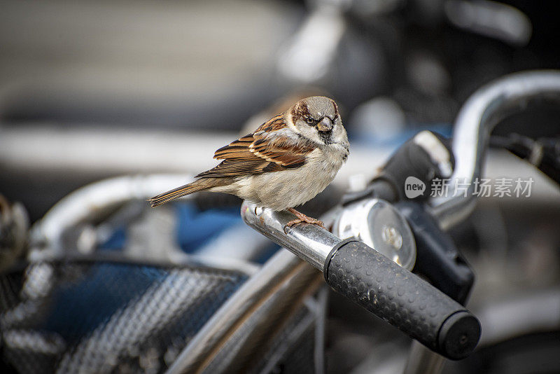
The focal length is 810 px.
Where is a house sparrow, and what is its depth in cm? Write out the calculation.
Location: (279, 160)
Opposite edges: (152, 205), (345, 131)
Size in pixels = √((345 - 152)² + (205 - 131)²) = 207 px
Physical size ≈ 13.0 cm
Distance = focal length · physical size / size in pixels = 810 · 13.0 / 207 = 50.9 cm
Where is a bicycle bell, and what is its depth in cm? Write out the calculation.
Location: (379, 230)
Opposite edges: (344, 209), (415, 251)
Size in pixels = √((415 - 344)² + (251 - 209)²) = 82 px
Physical size ≈ 5.5 cm
Distance = focal length · physical size / size in pixels = 810 · 5.5 / 82 = 54.3 cm
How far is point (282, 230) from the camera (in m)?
0.529
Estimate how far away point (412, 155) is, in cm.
56.9
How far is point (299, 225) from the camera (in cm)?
52.4
